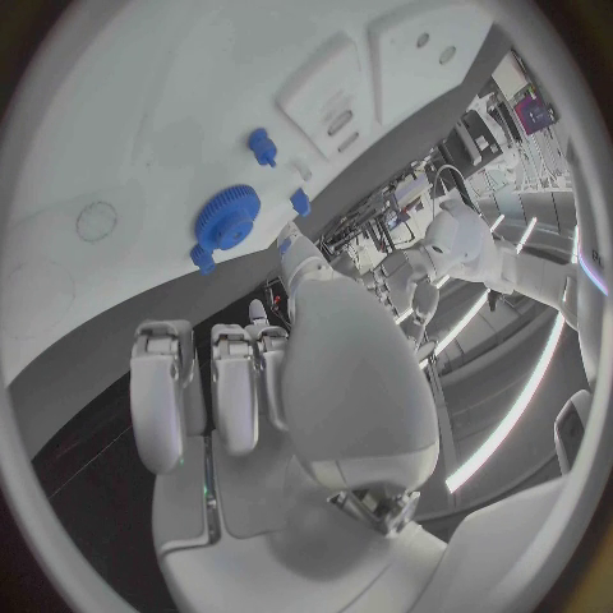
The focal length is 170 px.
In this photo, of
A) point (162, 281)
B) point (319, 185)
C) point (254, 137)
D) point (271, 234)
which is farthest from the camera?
point (271, 234)

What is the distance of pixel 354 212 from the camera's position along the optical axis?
524 mm

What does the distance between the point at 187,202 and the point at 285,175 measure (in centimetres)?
9.4

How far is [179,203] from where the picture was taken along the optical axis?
8.8 cm

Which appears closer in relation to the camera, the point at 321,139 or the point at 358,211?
the point at 321,139

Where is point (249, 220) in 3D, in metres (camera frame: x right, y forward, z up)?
(-0.044, 0.137, 0.059)

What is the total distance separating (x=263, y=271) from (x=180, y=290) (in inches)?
11.50

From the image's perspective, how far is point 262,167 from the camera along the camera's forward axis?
117mm

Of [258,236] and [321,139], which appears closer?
[321,139]

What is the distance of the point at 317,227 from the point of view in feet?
1.544

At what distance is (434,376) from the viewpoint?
2.341m

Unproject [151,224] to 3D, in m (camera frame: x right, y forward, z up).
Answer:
(-0.095, 0.080, 0.042)

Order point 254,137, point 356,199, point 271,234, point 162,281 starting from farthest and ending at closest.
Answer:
point 356,199 > point 271,234 > point 162,281 > point 254,137

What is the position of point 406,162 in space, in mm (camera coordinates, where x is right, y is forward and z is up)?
(317, 390, 345)

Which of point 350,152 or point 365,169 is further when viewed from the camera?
point 365,169

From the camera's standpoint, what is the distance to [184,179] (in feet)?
0.250

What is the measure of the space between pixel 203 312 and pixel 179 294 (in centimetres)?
20.3

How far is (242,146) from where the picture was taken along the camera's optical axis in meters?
0.086

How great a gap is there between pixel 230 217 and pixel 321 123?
0.089 metres

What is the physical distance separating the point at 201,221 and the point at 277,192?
8.8cm

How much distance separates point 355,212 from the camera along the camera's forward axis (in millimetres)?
526

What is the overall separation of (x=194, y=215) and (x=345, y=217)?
52.3cm

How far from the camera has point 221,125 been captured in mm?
65
